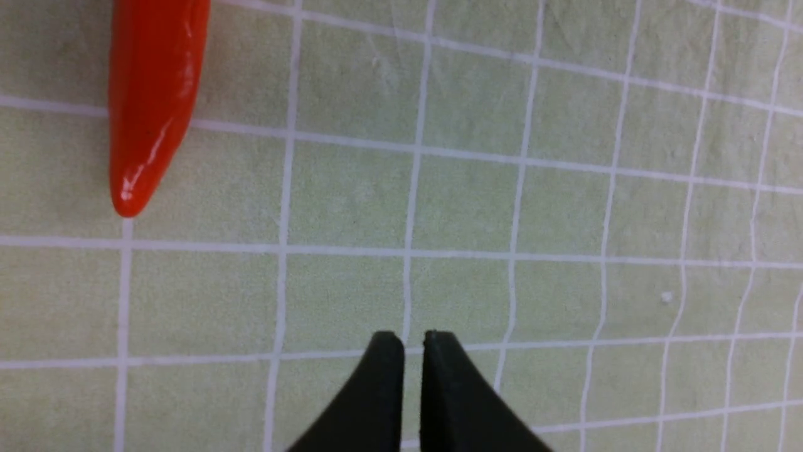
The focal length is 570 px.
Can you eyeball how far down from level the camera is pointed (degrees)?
66 deg
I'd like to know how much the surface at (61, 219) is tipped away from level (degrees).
0 deg
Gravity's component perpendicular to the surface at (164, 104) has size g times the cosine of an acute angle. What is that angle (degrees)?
17 deg
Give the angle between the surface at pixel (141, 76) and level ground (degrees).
19 deg
